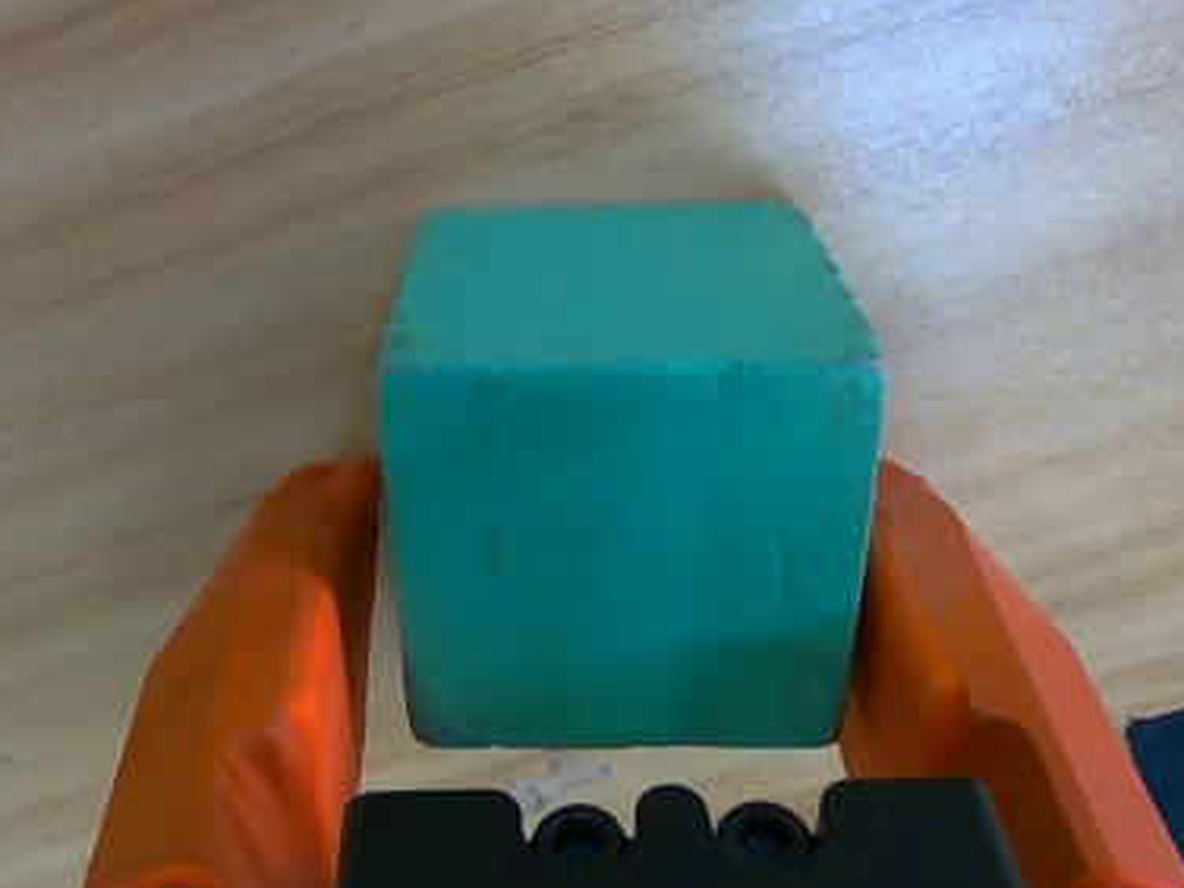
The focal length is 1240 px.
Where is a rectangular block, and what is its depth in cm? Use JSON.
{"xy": [631, 392], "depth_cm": 9.6}
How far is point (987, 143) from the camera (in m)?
0.128
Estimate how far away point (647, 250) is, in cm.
11.7
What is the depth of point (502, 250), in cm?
11.8
